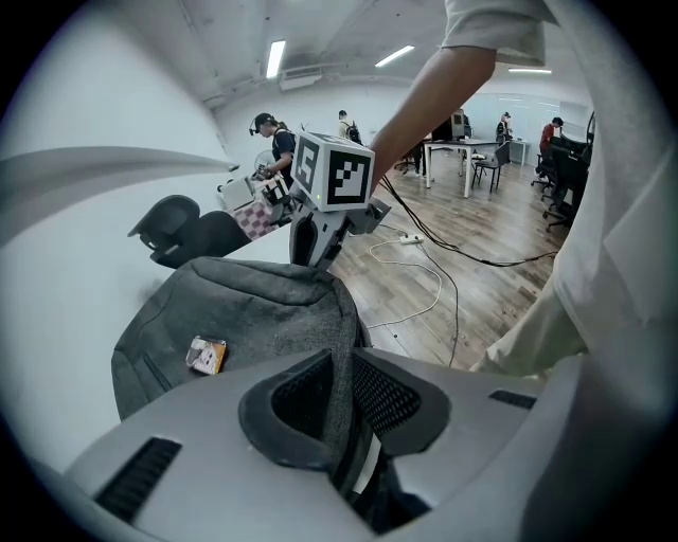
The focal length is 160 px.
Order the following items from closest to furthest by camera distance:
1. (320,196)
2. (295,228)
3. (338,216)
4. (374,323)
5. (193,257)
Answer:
(320,196) < (338,216) < (295,228) < (193,257) < (374,323)

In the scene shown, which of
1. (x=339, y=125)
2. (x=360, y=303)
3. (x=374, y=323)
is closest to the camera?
(x=374, y=323)

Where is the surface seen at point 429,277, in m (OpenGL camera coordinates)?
(0.670, -0.052, -1.093)

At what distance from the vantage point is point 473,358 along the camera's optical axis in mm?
638

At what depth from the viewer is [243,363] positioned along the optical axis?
14.3cm

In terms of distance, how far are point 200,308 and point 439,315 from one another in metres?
1.091

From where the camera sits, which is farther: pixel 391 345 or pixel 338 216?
pixel 391 345

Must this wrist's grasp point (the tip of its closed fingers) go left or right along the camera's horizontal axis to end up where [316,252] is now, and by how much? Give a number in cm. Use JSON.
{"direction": "left", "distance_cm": 3.9}

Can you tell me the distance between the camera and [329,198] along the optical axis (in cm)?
15.1

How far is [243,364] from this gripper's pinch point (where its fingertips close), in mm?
124

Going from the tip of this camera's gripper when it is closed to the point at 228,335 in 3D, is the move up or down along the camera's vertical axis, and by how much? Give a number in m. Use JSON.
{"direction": "down", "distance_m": 0.028}

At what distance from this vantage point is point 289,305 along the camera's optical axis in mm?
184

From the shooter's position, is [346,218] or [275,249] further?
[275,249]

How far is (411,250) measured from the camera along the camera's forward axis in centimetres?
135.9

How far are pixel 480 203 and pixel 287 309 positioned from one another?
2568mm

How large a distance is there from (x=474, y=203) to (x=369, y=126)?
4037 mm

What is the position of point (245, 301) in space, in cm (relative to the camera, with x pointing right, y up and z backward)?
(-12.5, -4.1, -19.4)

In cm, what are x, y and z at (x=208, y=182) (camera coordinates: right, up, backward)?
(-172.9, 117.0, -160.0)

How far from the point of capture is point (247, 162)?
10.241 feet

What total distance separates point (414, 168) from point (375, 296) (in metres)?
3.598

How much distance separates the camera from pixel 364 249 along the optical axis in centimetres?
154.6

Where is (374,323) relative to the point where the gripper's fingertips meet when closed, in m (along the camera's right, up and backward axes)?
(0.216, -0.281, -0.864)

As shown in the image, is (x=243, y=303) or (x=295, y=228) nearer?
(x=243, y=303)

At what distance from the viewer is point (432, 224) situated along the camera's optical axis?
154.8 cm

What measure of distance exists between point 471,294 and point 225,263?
1.283 m

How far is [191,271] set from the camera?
0.817ft

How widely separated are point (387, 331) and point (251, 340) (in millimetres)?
892
